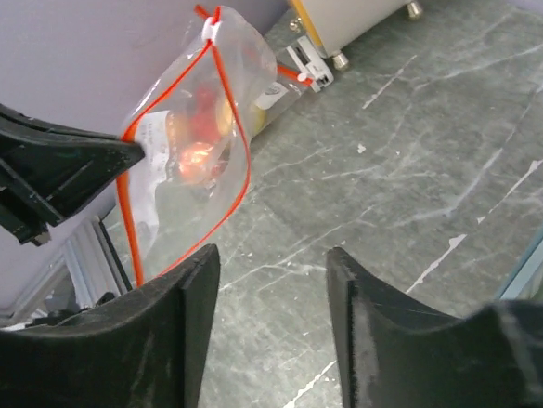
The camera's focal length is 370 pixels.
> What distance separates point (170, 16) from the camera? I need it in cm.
Approx. 60.9 centimetres.
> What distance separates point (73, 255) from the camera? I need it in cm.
Approx. 75.6 centimetres.
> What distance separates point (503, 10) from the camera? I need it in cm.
Approx. 46.8 centimetres.
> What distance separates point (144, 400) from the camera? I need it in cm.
Approx. 7.9 centimetres.
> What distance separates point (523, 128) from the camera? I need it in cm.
Approx. 41.1 centimetres.
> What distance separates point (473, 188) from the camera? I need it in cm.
Approx. 41.8 centimetres.
